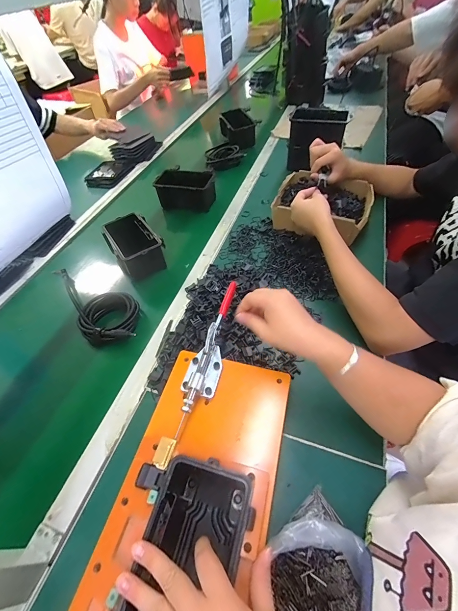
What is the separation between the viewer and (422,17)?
3.564 feet

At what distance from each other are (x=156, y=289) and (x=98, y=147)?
0.963 meters

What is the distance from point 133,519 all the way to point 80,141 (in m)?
1.469

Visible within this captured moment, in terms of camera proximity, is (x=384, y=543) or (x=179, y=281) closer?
(x=384, y=543)

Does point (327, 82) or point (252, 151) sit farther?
point (327, 82)

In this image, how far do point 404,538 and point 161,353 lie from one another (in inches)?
16.58

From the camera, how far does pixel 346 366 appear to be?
1.190ft

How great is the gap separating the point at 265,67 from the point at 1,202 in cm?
175.6

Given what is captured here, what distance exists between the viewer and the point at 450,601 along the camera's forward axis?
201mm

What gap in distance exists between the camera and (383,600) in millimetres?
239

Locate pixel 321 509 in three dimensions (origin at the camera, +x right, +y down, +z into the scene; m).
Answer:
(0.121, 0.267, 0.359)

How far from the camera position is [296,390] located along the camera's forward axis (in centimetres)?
48.6

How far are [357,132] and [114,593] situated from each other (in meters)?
1.385

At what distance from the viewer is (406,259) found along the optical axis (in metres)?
1.372

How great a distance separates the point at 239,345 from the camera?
20.99 inches

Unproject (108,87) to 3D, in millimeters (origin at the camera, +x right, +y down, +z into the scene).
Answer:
(-644, -1165, 1463)

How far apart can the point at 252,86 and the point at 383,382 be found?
1.820 m

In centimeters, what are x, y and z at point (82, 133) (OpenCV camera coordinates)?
(-64.5, -75.7, 120.8)

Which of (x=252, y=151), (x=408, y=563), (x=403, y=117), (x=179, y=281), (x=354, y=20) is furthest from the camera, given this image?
(x=354, y=20)

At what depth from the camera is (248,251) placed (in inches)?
27.68

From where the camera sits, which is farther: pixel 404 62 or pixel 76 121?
pixel 404 62

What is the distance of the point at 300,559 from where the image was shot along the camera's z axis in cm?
33.2

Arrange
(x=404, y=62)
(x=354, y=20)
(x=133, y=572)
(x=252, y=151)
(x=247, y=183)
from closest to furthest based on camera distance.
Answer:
(x=133, y=572), (x=247, y=183), (x=252, y=151), (x=404, y=62), (x=354, y=20)
